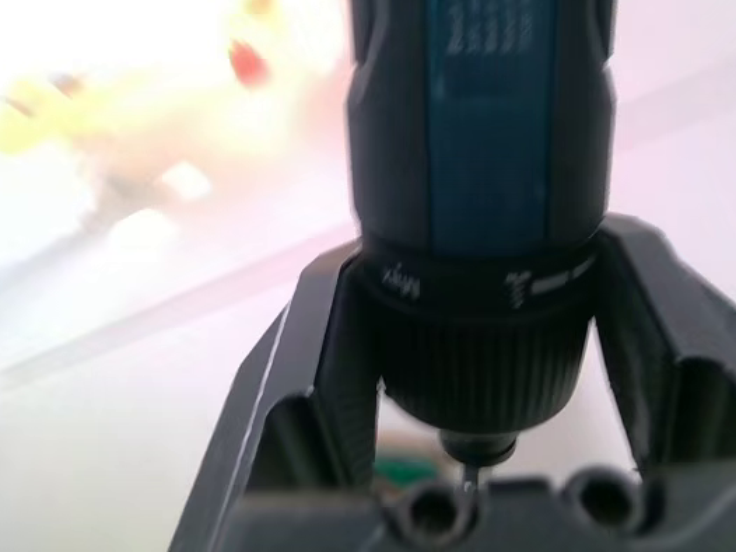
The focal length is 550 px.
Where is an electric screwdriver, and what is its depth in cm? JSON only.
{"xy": [482, 100], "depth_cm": 6.2}
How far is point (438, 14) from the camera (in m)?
0.06
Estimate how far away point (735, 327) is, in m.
0.06
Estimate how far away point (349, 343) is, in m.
0.07
